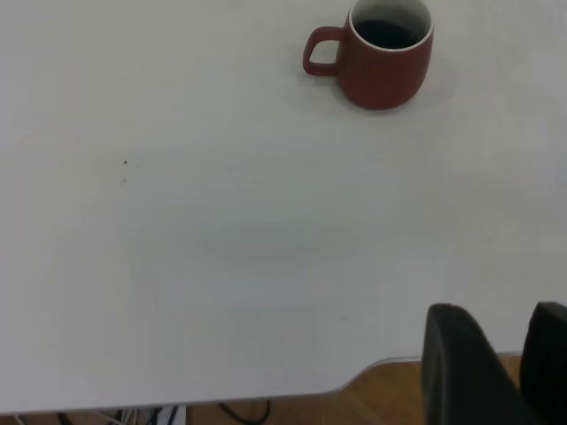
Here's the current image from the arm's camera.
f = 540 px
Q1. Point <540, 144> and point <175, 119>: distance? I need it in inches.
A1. 14.8 in.

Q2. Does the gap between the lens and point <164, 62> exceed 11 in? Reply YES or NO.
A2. YES.

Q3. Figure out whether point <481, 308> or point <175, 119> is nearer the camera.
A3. Point <481, 308>.

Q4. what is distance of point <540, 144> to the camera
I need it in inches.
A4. 21.9 in.

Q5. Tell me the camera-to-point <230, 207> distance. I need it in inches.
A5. 20.8 in.

